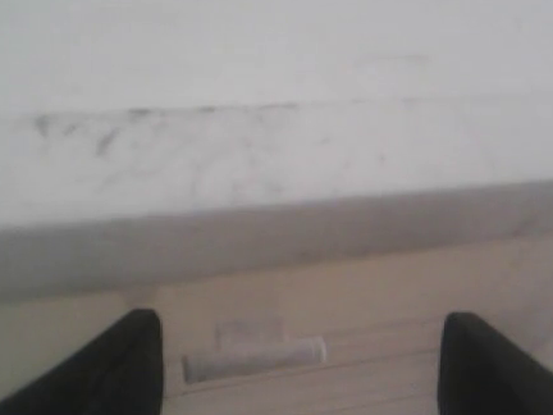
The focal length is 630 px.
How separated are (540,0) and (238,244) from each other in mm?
83

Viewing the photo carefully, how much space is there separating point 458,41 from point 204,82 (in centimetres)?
4.8

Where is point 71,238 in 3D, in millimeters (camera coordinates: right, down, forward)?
(-26, 4, 81)

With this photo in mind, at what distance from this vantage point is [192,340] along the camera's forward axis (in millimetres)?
122

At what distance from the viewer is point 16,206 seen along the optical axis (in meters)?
0.078

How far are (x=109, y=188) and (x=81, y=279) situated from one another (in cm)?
1.6

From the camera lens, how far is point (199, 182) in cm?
8.2

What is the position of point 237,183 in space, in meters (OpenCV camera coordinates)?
(-0.005, -0.003, 0.082)

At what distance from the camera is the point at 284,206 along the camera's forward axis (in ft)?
0.273

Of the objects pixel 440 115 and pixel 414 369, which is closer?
pixel 440 115

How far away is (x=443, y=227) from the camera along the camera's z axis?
0.315 feet

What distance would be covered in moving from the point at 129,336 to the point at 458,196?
5.6cm

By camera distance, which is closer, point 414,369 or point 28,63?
point 28,63

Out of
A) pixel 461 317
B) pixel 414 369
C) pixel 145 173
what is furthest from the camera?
pixel 414 369

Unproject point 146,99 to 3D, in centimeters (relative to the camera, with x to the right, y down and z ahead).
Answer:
(-1.9, -1.6, 9.6)

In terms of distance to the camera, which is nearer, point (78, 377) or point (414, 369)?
point (78, 377)

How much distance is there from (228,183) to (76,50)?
36 millimetres

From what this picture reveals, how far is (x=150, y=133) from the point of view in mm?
84

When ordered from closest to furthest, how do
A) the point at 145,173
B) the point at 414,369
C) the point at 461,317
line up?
the point at 145,173 < the point at 461,317 < the point at 414,369

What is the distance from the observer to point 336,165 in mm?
86

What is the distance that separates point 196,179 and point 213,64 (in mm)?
27

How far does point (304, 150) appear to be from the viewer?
0.283ft

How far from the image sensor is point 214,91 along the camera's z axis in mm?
99
